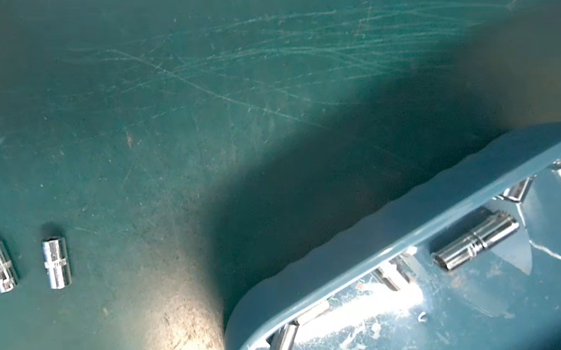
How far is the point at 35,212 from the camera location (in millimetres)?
181

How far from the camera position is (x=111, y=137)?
0.614 ft

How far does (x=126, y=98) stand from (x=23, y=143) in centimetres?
6.1

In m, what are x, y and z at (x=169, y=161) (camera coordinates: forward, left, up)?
(0.198, 0.061, 0.007)

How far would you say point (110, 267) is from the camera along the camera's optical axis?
0.646 feet

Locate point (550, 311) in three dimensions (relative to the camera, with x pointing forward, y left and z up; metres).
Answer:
(0.263, -0.148, -0.073)

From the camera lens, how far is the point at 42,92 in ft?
0.572

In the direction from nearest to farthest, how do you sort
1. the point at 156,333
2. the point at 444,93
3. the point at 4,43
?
the point at 4,43
the point at 156,333
the point at 444,93

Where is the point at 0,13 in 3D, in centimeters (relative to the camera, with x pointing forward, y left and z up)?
(16.3, 14.3, 7.9)

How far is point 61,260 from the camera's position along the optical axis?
182mm

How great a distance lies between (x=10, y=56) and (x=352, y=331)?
0.790 feet

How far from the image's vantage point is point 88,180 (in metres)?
0.187

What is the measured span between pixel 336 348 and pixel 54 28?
0.761ft

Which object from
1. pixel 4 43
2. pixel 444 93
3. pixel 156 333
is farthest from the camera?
pixel 444 93

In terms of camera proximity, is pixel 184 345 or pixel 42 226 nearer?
pixel 42 226

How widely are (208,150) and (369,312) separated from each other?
5.10 inches

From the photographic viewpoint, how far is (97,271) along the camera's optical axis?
0.640ft

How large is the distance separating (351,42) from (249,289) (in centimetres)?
13.9

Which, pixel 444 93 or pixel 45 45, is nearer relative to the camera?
pixel 45 45

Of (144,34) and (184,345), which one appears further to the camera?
(184,345)

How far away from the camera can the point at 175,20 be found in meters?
0.188

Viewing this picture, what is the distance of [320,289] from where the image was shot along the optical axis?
0.160 m

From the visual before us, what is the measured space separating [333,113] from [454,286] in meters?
0.118
